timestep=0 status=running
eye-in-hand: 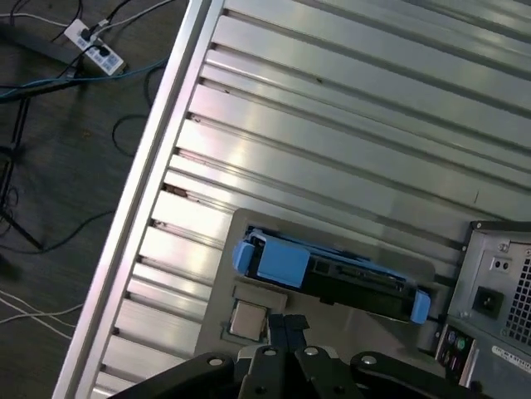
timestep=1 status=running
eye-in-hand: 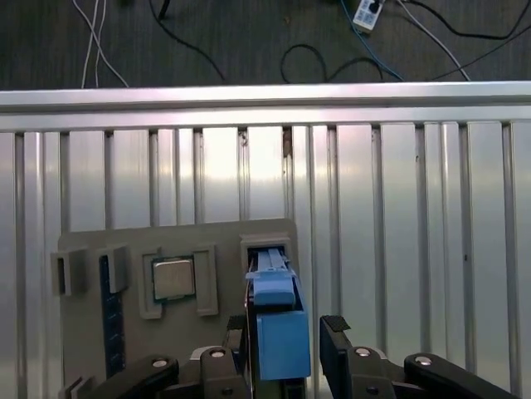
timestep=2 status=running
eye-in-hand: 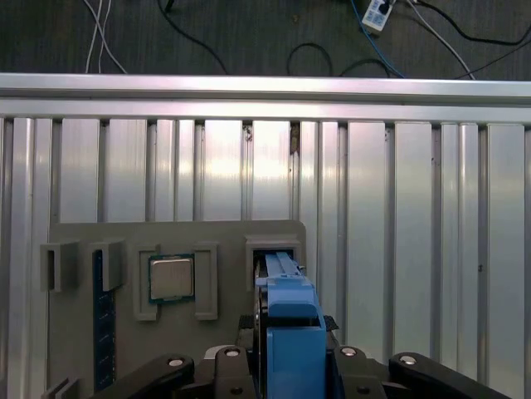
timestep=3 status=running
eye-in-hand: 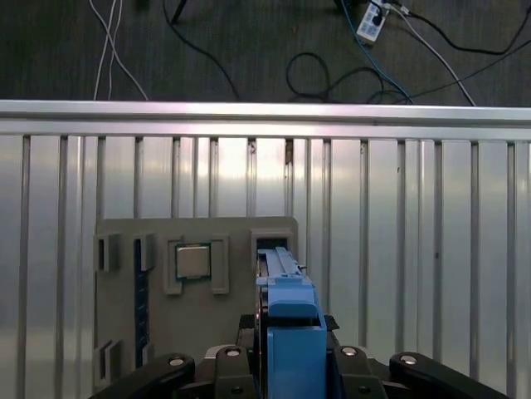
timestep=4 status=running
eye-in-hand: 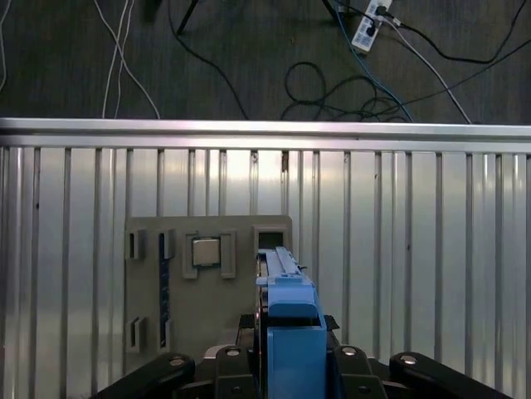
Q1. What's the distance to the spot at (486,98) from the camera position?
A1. 129 cm.

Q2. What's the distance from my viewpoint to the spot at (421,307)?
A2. Looks like 42 cm.

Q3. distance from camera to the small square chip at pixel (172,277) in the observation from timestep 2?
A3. Somewhere near 25 cm.

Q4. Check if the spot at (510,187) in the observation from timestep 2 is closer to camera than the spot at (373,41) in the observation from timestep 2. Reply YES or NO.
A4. YES

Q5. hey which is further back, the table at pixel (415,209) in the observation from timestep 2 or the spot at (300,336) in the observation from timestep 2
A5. The table at pixel (415,209) in the observation from timestep 2, it's more distant.

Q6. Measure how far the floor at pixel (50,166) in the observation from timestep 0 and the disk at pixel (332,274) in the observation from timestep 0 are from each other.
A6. They're about 129 cm apart.

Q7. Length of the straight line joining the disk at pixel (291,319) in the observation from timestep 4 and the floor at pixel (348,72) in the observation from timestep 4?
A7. approx 132 cm

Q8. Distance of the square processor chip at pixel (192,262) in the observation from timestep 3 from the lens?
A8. Its depth is about 33 cm.

